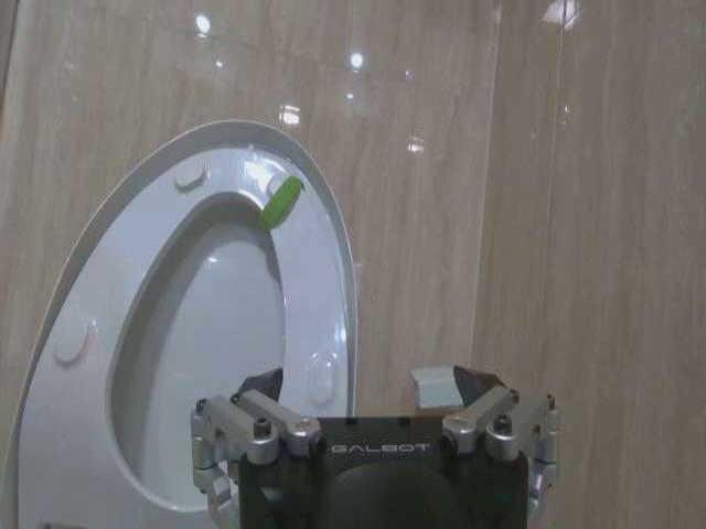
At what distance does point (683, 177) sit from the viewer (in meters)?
0.392

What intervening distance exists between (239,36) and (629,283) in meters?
0.813

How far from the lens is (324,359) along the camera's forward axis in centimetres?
44.3

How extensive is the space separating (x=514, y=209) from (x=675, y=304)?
39.1cm

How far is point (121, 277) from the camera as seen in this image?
450 millimetres

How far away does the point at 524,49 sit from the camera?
80.0cm

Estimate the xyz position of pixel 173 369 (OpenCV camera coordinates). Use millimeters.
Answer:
(-248, 101, 487)

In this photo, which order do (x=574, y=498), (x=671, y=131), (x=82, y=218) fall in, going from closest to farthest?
1. (x=671, y=131)
2. (x=574, y=498)
3. (x=82, y=218)

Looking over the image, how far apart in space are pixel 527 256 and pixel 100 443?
69.4 centimetres

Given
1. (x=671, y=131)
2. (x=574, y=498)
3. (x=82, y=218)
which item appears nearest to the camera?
(x=671, y=131)

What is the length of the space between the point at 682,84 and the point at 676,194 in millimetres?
100

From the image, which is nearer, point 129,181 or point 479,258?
point 129,181

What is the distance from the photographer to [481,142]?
0.832m

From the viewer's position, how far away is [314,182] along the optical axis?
536 mm

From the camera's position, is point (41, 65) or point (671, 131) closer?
point (671, 131)

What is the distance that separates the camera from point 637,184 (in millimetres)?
454

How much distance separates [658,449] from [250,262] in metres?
0.522

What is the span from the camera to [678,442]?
35.9 centimetres

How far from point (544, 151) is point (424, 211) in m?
0.250

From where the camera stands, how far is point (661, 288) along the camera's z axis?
15.80 inches

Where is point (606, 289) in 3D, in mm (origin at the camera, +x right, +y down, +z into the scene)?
(339, 19, 481)

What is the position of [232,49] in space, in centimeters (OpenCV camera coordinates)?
(-27.8, -37.4, 80.3)

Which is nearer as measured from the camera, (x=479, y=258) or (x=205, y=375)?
(x=205, y=375)
